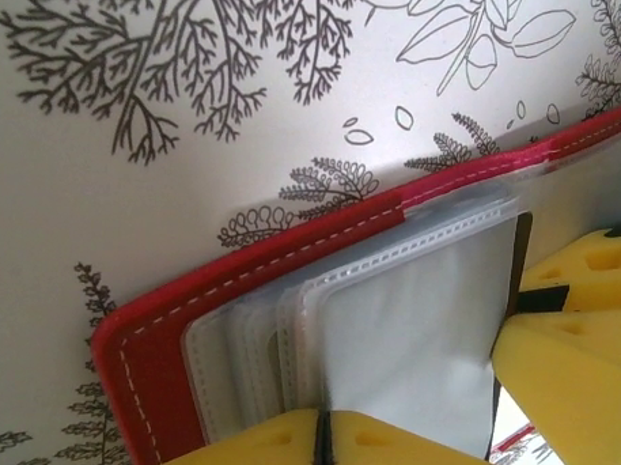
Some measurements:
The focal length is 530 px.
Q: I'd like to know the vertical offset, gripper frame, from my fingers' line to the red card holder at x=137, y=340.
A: Around 25 mm up, I think.
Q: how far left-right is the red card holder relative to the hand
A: Probably 27 mm left.
